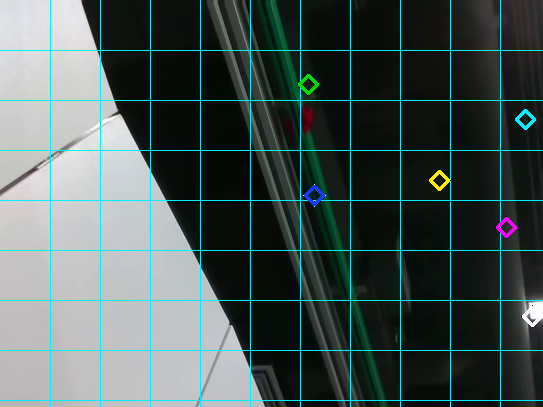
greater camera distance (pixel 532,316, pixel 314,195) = pixel 532,316
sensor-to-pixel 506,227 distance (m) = 2.4
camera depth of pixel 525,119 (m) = 2.1
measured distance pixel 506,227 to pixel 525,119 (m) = 0.5
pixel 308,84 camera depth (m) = 2.3
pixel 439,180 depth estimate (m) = 2.3
